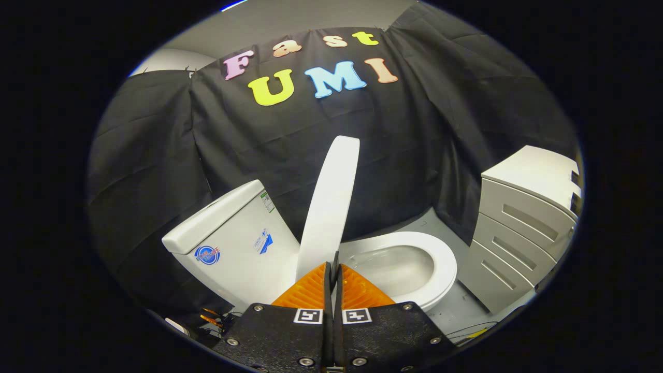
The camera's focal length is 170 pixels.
The tank at (233, 233) and point (395, 81): which of them is farther from the lens?
Point (395, 81) is more distant.
ok so the bowl at (398, 267) and point (355, 309), which one is further away from the camera in this shot
The farther one is the bowl at (398, 267).
how far away is point (421, 124) from the camera in this shot
Approximately 42.6 inches.
